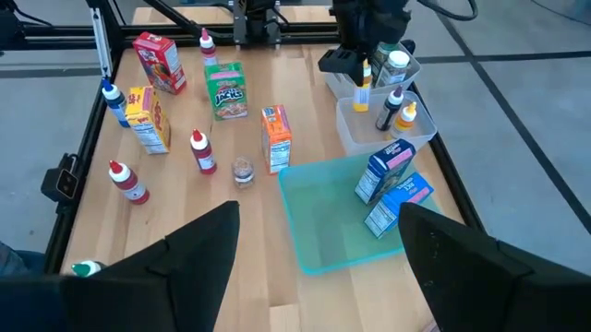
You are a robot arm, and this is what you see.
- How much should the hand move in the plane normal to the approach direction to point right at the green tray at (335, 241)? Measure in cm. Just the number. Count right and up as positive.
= (6.3, -26.1)
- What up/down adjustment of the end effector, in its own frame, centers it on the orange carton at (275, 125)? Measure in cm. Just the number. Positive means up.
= -6.3
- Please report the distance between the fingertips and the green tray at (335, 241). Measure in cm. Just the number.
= 44.7
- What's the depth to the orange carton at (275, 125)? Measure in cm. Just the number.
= 51.0
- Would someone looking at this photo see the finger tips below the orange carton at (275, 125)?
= yes
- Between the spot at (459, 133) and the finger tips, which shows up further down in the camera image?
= the finger tips
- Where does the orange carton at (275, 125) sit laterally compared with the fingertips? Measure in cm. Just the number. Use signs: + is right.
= -4.3
